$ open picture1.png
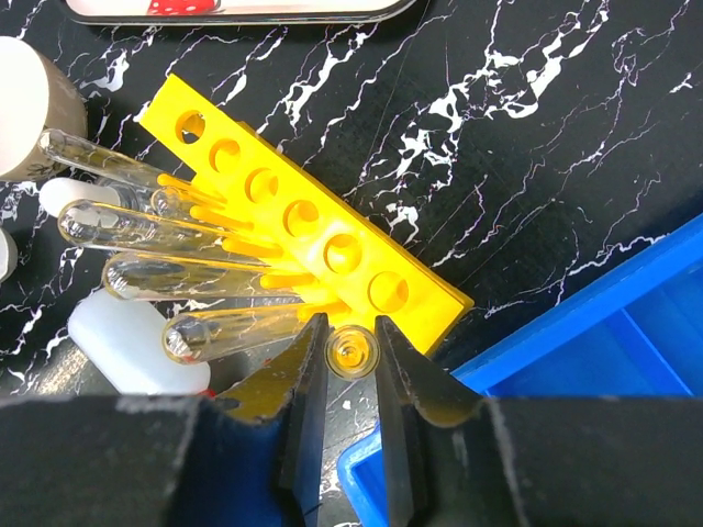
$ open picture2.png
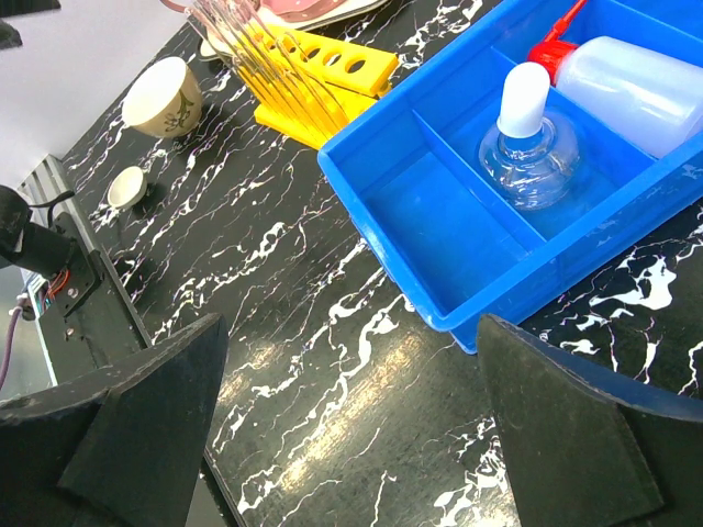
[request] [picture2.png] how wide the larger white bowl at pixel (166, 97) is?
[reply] 11.2 cm
